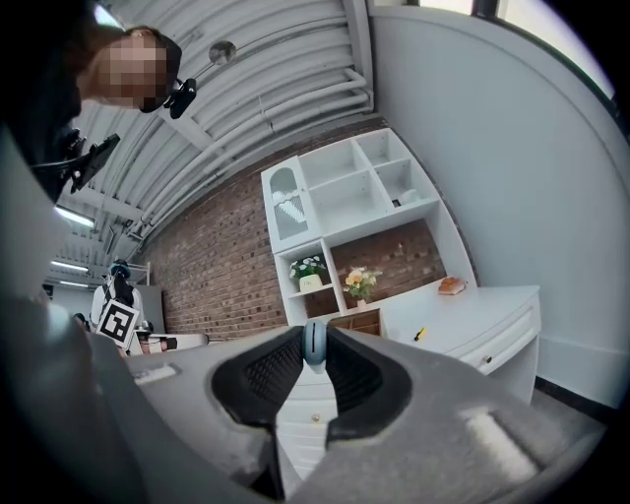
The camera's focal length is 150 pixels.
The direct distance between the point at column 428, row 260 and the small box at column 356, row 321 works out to 79.5 cm.
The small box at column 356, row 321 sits 47.2 cm from the camera.
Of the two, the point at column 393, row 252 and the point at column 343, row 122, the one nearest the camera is the point at column 393, row 252.
